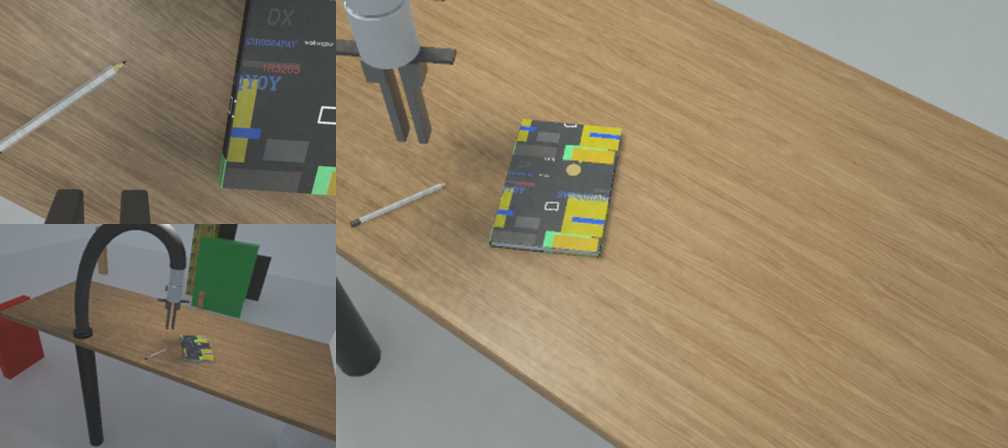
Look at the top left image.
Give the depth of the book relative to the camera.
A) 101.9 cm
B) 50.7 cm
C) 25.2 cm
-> C) 25.2 cm
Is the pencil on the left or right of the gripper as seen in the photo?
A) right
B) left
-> B) left
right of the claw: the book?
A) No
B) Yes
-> B) Yes
